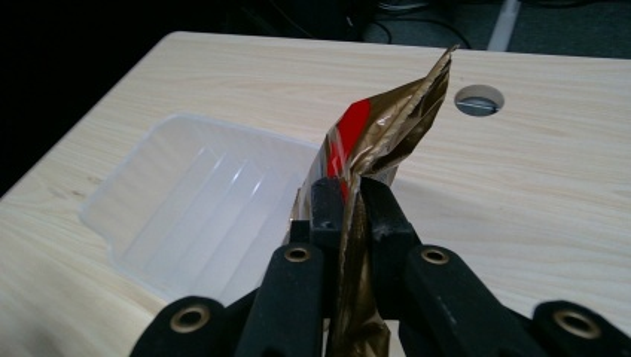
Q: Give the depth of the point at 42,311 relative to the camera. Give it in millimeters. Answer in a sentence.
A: Measured from the camera, the point at 42,311 is 328 mm away.
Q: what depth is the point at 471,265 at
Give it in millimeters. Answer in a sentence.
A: The range from the camera to the point at 471,265 is 257 mm.
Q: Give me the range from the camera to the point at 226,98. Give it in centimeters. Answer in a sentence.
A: Along the camera's viewing axis, the point at 226,98 is 44.5 cm out.
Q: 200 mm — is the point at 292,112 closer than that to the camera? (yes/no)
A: no
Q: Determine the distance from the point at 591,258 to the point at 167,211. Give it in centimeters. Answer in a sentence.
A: The Euclidean distance from the point at 591,258 to the point at 167,211 measures 37.7 cm.
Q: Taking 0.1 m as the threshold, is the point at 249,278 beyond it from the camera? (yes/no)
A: yes
